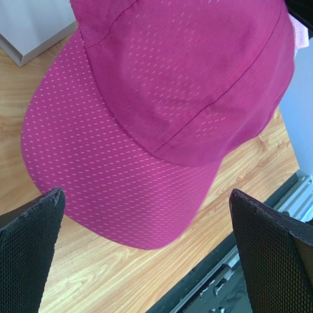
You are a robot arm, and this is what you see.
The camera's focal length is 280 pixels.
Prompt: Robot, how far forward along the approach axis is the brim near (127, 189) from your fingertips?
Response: around 37mm

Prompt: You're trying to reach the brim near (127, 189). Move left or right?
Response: left

